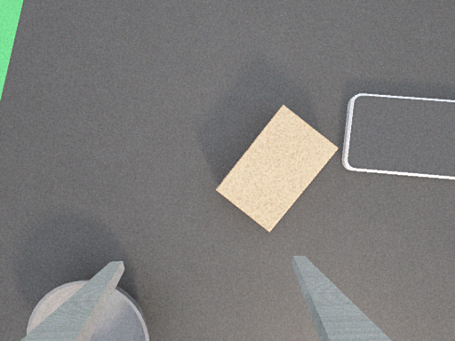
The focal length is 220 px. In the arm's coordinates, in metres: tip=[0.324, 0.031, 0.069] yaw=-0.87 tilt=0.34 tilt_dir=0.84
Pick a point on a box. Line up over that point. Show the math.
Box: pixel (276, 168)
Going straight down, the gripper lands at: (221, 214)
Gap right in the image ≈ 0.051 m
Gap up in the image ≈ 0.046 m
Image right, in the arm's axes = (cos(yaw), sin(yaw)) = (cos(-0.87), sin(-0.87)) = (0.645, -0.764)
Image up, in the arm's axes = (-sin(yaw), cos(yaw)) = (0.764, 0.645)
Move = gap right * image right + gap up * image up = 0.051 * (0.645, -0.764) + 0.046 * (0.764, 0.645) = (0.068, -0.009) m
Target = tip + move = (0.324, 0.031) + (0.068, -0.009) = (0.392, 0.022) m
Distance to move = sqrt(0.068^2 + (-0.009)^2) = 0.069 m
Lined up before the move (within 0.02 m)? 0.069 >= 0.02, so no
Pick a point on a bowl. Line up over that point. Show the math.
Bowl: pixel (111, 321)
Going straight down, the gripper lands at: (221, 214)
Gap right in the image ≈ -0.115 m
Gap up in the image ≈ -0.107 m
Image right, in the arm's axes = (cos(yaw), sin(yaw)) = (cos(-0.87), sin(-0.87)) = (0.645, -0.764)
Image up, in the arm's axes = (-sin(yaw), cos(yaw)) = (0.764, 0.645)
Move = gap right * image right + gap up * image up = -0.115 * (0.645, -0.764) + (-0.107) * (0.764, 0.645) = (-0.156, 0.019) m
Target = tip + move = (0.324, 0.031) + (-0.156, 0.019) = (0.168, 0.050) m
Distance to move = sqrt((-0.156)^2 + 0.019^2) = 0.157 m
Lined up before the move (within 0.02 m)? 0.157 >= 0.02, so no
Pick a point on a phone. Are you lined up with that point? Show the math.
Phone: pixel (400, 136)
Going straight down, the gripper lands at: (221, 214)
Gap right in the image ≈ 0.168 m
Gap up in the image ≈ 0.072 m
Image right, in the arm's axes = (cos(yaw), sin(yaw)) = (cos(-0.87), sin(-0.87)) = (0.645, -0.764)
Image up, in the arm's axes = (-sin(yaw), cos(yaw)) = (0.764, 0.645)
Move = gap right * image right + gap up * image up = 0.168 * (0.645, -0.764) + 0.072 * (0.764, 0.645) = (0.163, -0.082) m
Target = tip + move = (0.324, 0.031) + (0.163, -0.082) = (0.487, -0.051) m
Distance to move = sqrt(0.163^2 + (-0.082)^2) = 0.182 m
Lined up (within 0.02 m)? 0.182 >= 0.02, so no
